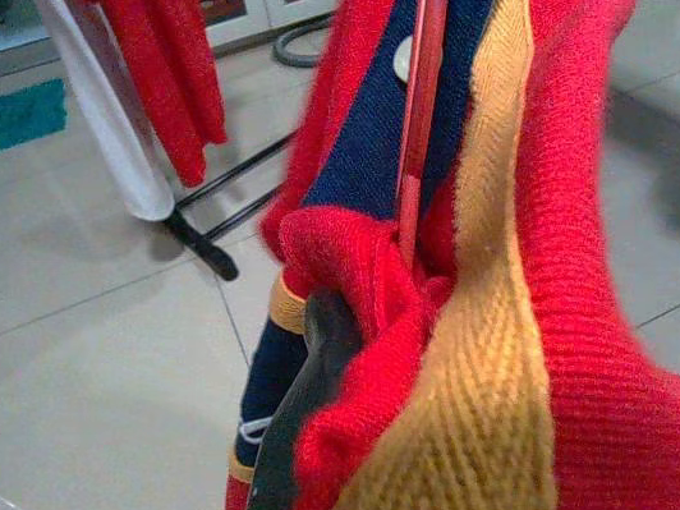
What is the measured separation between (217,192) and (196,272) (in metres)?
0.232

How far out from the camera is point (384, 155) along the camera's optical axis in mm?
89

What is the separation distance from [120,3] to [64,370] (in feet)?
2.007

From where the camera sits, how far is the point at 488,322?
0.182 ft

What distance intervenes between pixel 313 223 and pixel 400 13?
0.138 ft

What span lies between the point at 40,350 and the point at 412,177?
3.449ft

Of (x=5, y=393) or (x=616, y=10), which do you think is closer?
(x=616, y=10)

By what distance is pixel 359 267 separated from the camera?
7.2cm

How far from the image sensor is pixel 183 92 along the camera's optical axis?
883mm

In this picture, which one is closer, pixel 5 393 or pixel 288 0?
pixel 5 393

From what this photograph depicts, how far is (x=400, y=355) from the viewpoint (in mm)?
63

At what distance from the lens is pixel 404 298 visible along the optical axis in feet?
0.219

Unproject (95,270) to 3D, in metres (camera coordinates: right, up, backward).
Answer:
(-0.498, -0.032, -1.062)

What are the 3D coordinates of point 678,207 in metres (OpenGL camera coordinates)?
(0.633, 0.088, -0.953)

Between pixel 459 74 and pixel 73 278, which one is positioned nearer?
pixel 459 74

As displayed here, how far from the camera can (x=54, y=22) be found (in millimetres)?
683

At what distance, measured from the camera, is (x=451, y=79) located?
83mm
